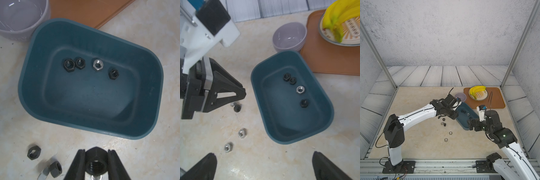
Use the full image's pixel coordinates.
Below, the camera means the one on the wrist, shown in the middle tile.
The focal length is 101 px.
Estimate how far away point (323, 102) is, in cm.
25.7
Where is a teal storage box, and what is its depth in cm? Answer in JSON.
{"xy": [291, 116], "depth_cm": 29.8}
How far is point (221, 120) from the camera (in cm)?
37.8
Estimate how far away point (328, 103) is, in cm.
22.8
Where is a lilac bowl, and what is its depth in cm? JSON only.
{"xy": [290, 36], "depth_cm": 38.3}
